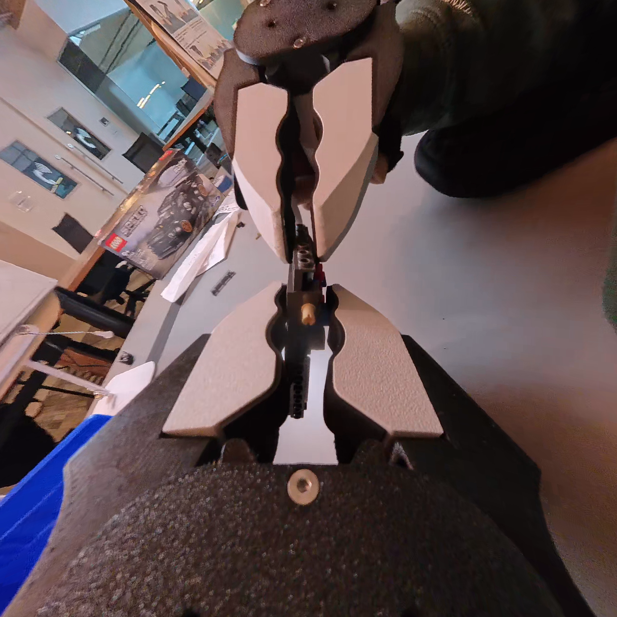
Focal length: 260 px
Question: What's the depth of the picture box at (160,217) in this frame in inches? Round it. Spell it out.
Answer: twenty-three inches

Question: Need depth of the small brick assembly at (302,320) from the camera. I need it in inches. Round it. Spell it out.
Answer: four inches

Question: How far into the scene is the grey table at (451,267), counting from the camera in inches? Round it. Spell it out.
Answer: eight inches

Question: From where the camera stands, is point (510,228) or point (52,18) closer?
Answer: point (510,228)

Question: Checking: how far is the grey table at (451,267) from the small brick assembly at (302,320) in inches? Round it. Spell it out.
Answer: six inches

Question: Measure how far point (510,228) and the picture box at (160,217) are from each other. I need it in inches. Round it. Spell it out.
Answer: twenty-five inches

